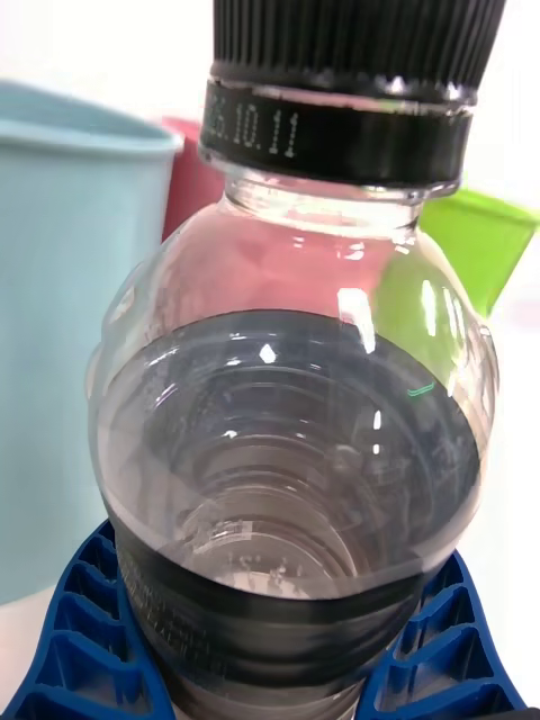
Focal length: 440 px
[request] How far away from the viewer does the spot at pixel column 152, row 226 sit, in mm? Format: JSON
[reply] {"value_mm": 177}
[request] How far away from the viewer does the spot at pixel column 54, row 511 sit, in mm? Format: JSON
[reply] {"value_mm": 212}
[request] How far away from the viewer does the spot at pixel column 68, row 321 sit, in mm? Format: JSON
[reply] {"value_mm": 161}
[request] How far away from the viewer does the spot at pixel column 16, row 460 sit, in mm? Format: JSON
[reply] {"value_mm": 182}
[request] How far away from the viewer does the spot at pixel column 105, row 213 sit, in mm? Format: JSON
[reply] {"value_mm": 148}
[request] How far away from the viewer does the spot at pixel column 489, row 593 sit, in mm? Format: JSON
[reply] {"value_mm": 307}
